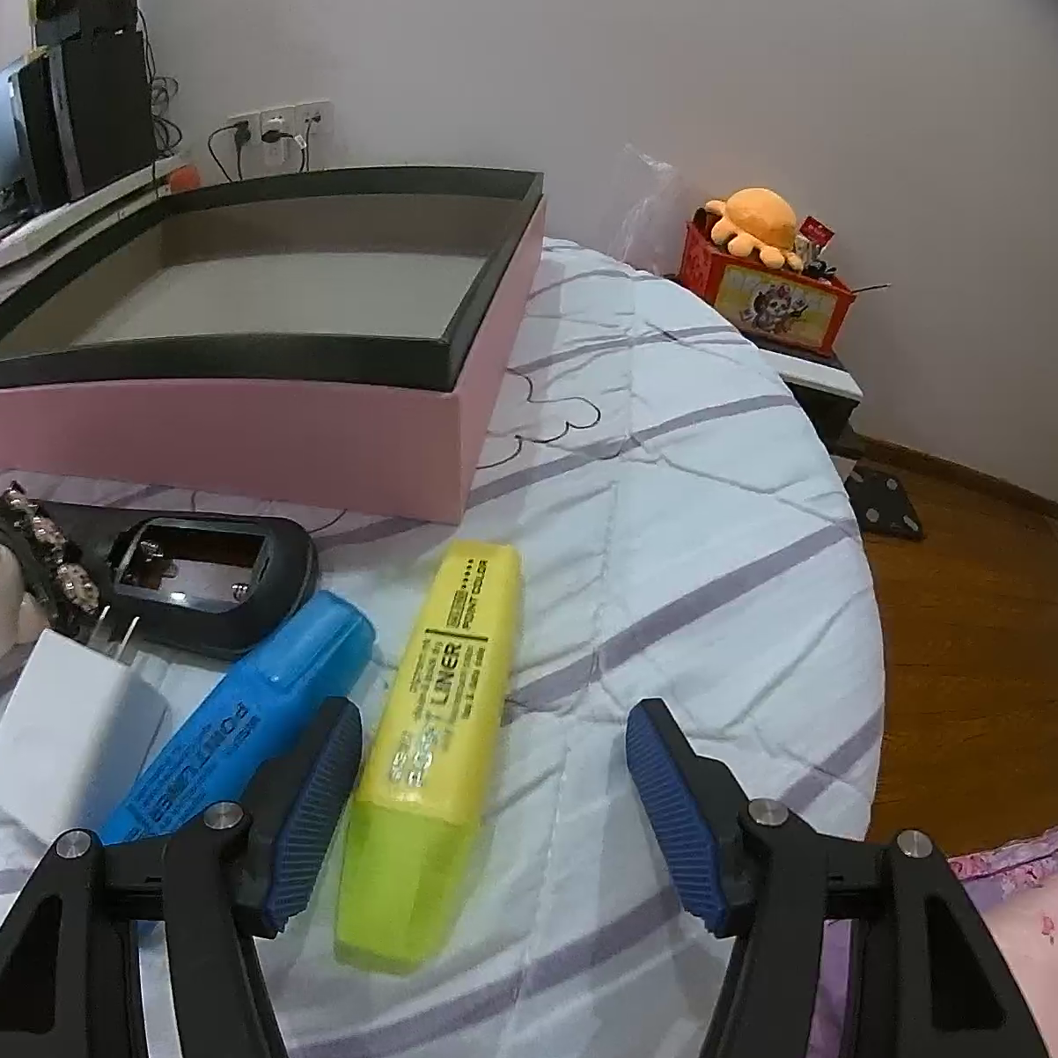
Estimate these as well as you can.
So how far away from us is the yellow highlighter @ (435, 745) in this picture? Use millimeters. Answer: approximately 106 millimeters
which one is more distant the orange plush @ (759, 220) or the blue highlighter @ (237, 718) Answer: the orange plush
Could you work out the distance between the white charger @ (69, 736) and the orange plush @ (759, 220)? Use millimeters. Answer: approximately 1114 millimeters
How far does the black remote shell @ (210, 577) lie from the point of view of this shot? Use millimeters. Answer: approximately 138 millimeters
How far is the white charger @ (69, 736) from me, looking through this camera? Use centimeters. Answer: approximately 9.5 centimeters
